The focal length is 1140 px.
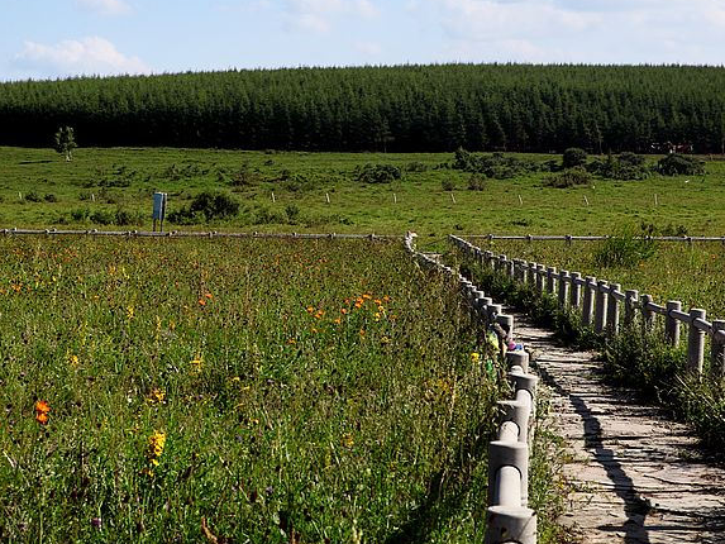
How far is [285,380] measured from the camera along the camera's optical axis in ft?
29.5

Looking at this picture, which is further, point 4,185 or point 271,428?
point 4,185

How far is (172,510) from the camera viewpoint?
5.41 m

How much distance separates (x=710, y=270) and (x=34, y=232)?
2150cm

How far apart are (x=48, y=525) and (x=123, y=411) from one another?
224cm

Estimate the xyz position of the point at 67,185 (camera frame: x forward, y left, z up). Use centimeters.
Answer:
(7896, 2051, 602)

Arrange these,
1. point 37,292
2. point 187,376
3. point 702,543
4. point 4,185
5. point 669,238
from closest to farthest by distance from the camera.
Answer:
point 702,543
point 187,376
point 37,292
point 669,238
point 4,185

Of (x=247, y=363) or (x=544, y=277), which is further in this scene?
(x=544, y=277)

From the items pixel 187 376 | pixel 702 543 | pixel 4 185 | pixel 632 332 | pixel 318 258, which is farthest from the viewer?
pixel 4 185

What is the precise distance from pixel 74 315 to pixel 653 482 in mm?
7064

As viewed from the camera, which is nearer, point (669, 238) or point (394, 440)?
point (394, 440)

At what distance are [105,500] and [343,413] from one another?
2.12 meters

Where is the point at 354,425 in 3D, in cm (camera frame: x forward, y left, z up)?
(717, 5, -95)

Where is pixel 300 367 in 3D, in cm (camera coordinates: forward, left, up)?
(944, 51, -78)

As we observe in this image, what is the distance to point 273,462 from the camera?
6083 millimetres

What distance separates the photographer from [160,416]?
24.5 ft

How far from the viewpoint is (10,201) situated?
64.5 metres

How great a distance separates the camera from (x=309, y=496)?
5540 mm

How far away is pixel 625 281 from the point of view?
20.3m

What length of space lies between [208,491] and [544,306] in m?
11.7

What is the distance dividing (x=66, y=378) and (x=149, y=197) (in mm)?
59821

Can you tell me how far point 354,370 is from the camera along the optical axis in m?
9.36

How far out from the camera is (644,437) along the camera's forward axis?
28.9ft
